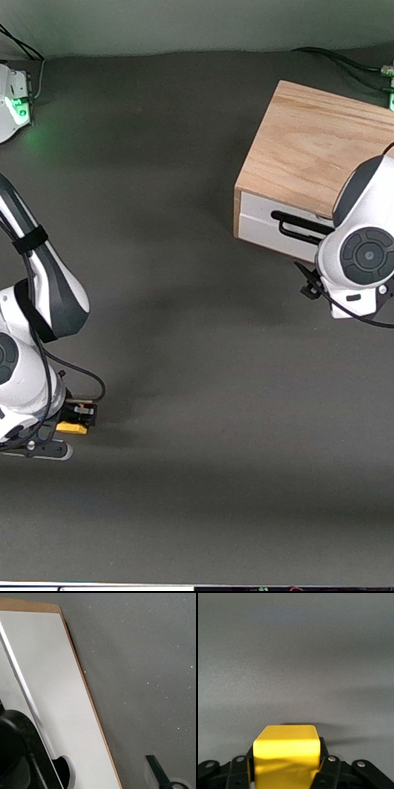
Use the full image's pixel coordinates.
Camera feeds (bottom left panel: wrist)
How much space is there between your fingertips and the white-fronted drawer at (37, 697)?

That's about 0.077 m.

